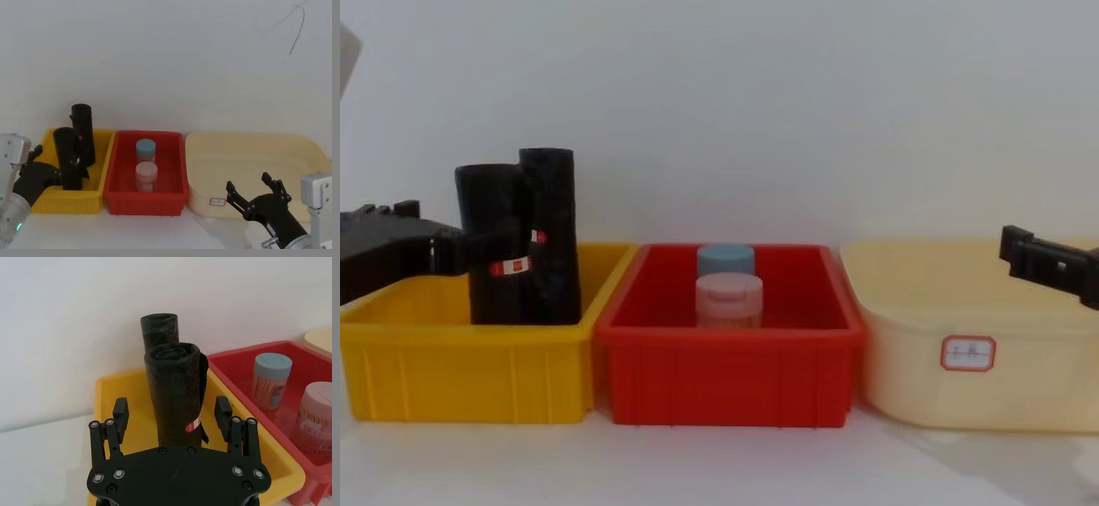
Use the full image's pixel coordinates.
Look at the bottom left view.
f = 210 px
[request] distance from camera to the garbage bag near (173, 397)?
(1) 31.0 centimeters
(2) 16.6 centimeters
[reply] (2) 16.6 centimeters
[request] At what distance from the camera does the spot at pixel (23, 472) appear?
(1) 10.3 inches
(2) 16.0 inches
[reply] (1) 10.3 inches
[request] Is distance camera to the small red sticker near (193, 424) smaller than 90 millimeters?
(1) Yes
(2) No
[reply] (2) No
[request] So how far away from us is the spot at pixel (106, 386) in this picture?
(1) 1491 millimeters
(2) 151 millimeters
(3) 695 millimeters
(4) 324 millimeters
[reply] (4) 324 millimeters
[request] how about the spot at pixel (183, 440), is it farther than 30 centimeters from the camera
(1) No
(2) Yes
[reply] (1) No
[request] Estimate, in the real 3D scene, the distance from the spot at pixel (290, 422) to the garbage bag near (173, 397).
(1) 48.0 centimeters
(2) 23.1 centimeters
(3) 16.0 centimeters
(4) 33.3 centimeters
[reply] (2) 23.1 centimeters
